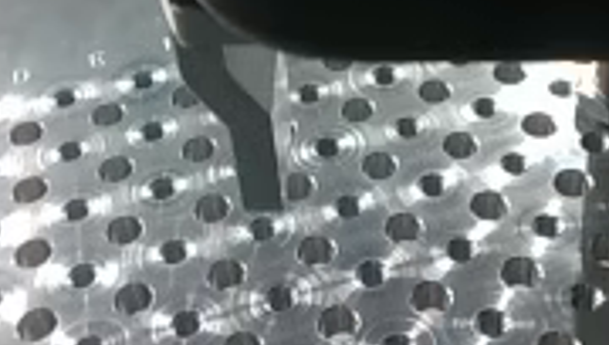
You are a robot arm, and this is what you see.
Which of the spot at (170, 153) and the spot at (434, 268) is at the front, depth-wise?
the spot at (434, 268)
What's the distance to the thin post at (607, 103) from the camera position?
24.1 centimetres
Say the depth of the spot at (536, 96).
25.0 centimetres
